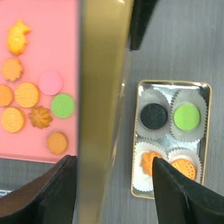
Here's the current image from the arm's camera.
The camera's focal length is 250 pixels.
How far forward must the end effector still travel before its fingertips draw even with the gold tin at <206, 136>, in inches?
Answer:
6.3
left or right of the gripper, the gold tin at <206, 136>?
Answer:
right
